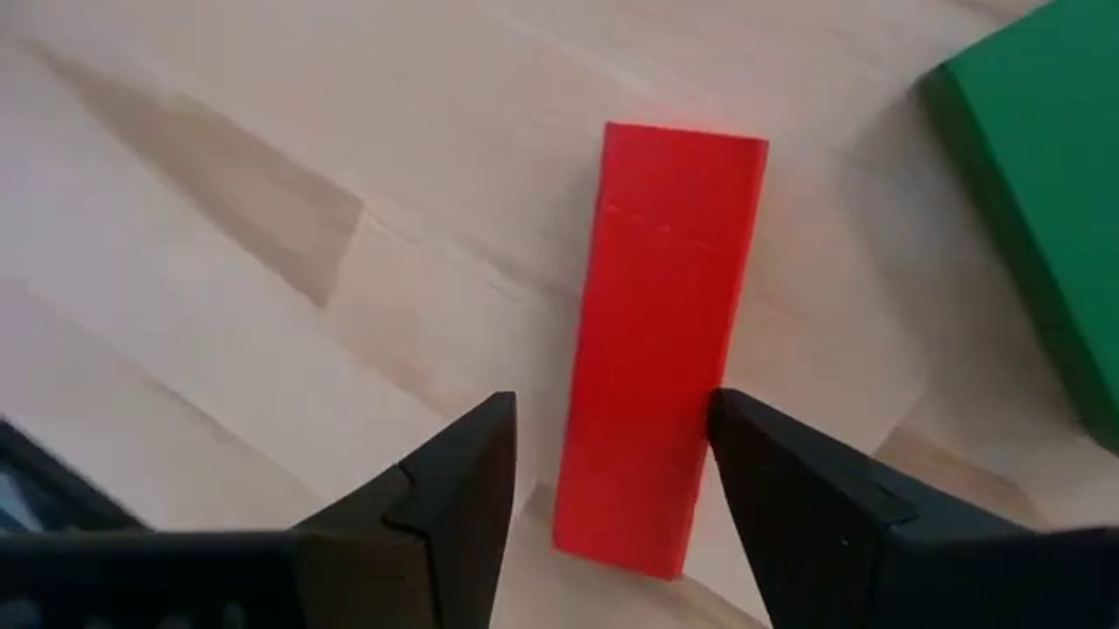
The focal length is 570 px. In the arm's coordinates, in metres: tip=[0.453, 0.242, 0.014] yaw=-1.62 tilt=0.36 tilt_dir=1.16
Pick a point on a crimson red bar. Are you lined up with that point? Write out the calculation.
Crimson red bar: pixel (668, 332)
Where the gripper would land: (629, 407)
Offset right in the image ≈ 0.007 m
Offset up in the image ≈ 0.015 m
Image right, in the arm's axes = (cos(yaw), sin(yaw)) = (cos(-1.62), sin(-1.62)) = (-0.049, -0.999)
Image up, in the arm's axes = (-sin(yaw), cos(yaw)) = (0.999, -0.049)
Move = offset right × image right + offset up × image up = 0.007 × (-0.049, -0.999) + 0.015 × (0.999, -0.049) = (0.015, -0.008) m
Target = tip + move = (0.453, 0.242) + (0.015, -0.008) = (0.468, 0.234) m
Distance to move = √(0.015² + (-0.008)²) = 0.017 m
Lined up (within 0.02 m)? 0.017 < 0.02, so yes
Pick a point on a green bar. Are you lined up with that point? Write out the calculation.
Green bar: pixel (1049, 210)
Where the gripper would land: (629, 407)
Offset right in the image ≈ 0.066 m
Offset up in the image ≈ 0.039 m
Image right, in the arm's axes = (cos(yaw), sin(yaw)) = (cos(-1.62), sin(-1.62)) = (-0.049, -0.999)
Image up, in the arm's axes = (-sin(yaw), cos(yaw)) = (0.999, -0.049)
Move = offset right × image right + offset up × image up = 0.066 × (-0.049, -0.999) + 0.039 × (0.999, -0.049) = (0.036, -0.068) m
Target = tip + move = (0.453, 0.242) + (0.036, -0.068) = (0.489, 0.174) m
Distance to move = √(0.036² + (-0.068)²) = 0.077 m
Lined up (within 0.02 m)? 0.077 ≥ 0.02, so no
